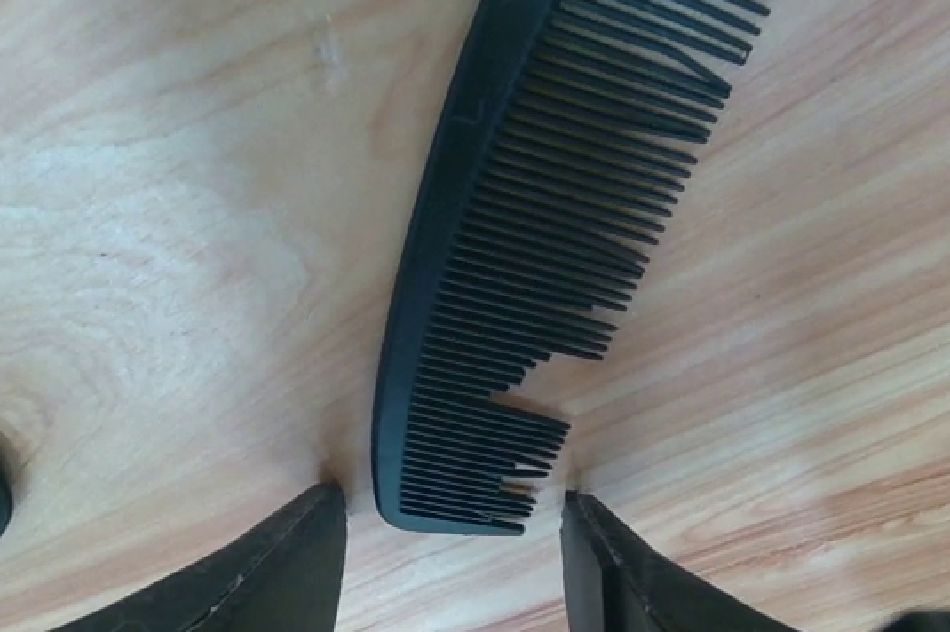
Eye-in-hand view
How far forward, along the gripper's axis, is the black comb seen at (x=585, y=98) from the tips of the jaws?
About 1.5 centimeters.
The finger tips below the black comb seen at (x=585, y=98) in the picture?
Yes.
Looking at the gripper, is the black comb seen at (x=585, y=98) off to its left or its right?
Looks like right.
